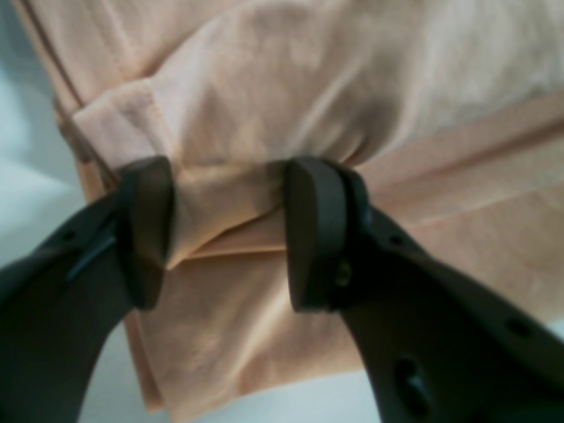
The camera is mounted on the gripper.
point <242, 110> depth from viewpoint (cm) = 10.6
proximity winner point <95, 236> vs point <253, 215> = point <95, 236>
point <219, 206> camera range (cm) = 10.9
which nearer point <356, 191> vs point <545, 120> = point <356, 191>
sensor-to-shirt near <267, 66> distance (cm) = 10.5
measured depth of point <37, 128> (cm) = 10.9
